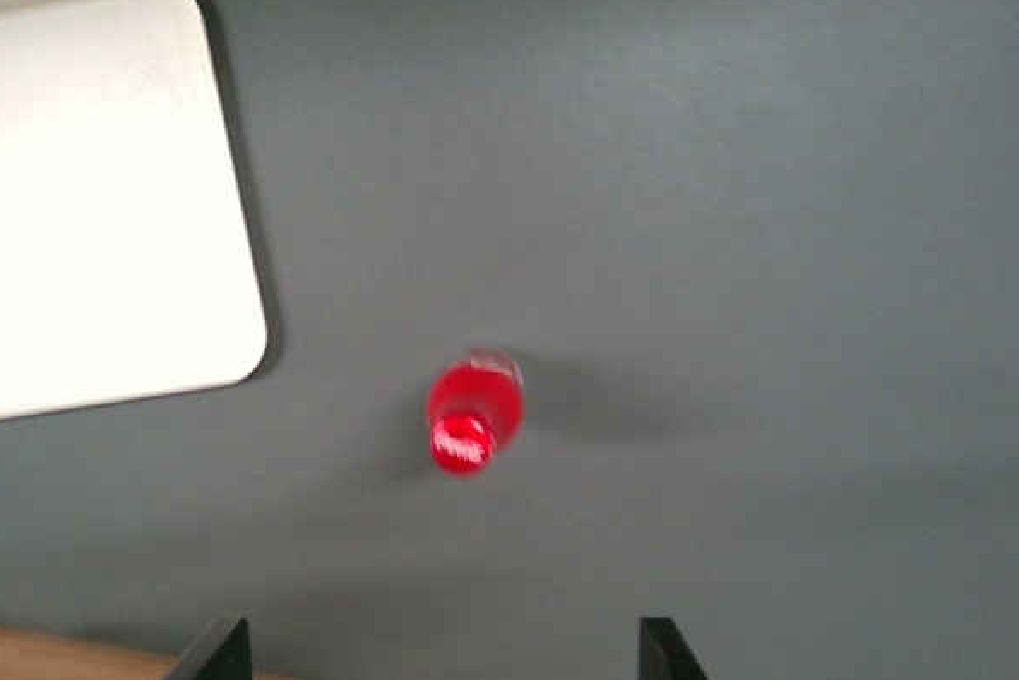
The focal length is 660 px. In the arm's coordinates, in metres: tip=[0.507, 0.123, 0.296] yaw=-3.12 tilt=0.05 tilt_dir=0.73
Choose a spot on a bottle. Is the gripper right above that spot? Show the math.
Bottle: pixel (458, 410)
Spot straight below the gripper: (470, 472)
Offset right in the image ≈ -0.005 m
Offset up in the image ≈ 0.027 m
Image right, in the arm's axes = (cos(yaw), sin(yaw)) = (cos(-3.12), sin(-3.12)) = (-1.000, -0.022)
Image up, in the arm's axes = (-sin(yaw), cos(yaw)) = (0.022, -1.000)
Move = offset right · image right + offset up · image up = -0.005 · (-1.000, -0.022) + 0.027 · (0.022, -1.000) = (0.006, -0.027) m
Goal = tip + move = (0.507, 0.123) + (0.006, -0.027) = (0.513, 0.096) m
Length of the move = √(0.006² + (-0.027)²) = 0.028 m
Lined up (within 0.02 m)? 0.028 ≥ 0.02, so no
